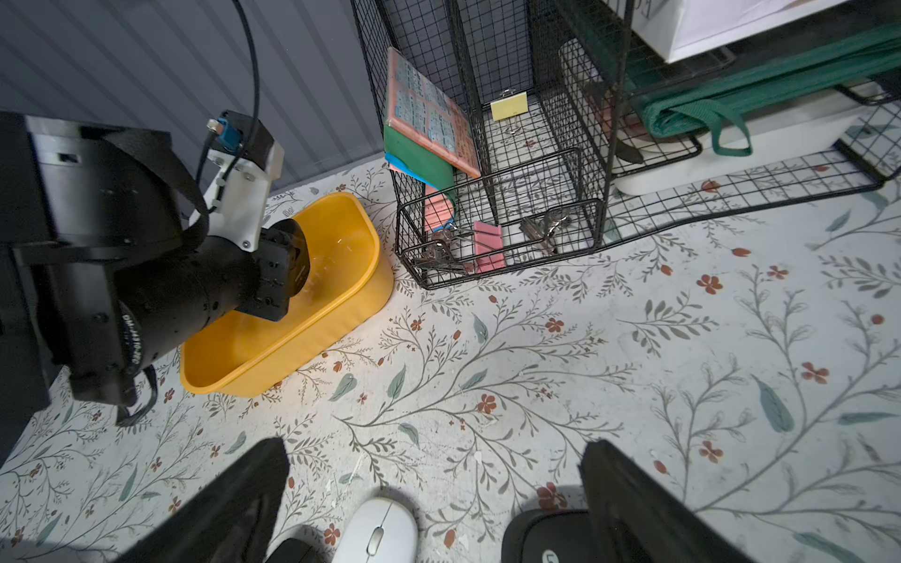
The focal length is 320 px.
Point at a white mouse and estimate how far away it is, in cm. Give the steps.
Location: (380, 534)
Edge pixels: (344, 530), (417, 530)
Apparent span = 417 - 344 = 73 px
Physical span ≈ 5.8 cm
Distance = focal length * physical span / apparent span = 320 * 5.8 / 73 = 25.4 cm
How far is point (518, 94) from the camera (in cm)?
44.8
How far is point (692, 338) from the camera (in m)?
0.251
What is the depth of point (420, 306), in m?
0.357
